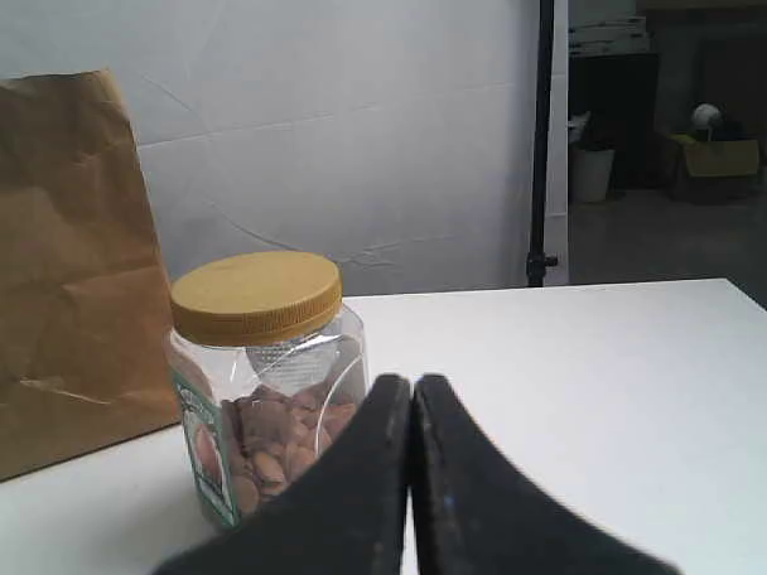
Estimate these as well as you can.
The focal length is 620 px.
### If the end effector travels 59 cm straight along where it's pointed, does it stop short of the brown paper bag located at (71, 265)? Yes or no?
no

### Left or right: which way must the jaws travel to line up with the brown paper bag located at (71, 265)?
left

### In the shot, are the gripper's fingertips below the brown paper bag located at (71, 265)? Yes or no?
yes

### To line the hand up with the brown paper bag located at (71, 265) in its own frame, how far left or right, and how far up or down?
22.5 cm left / 6.9 cm down

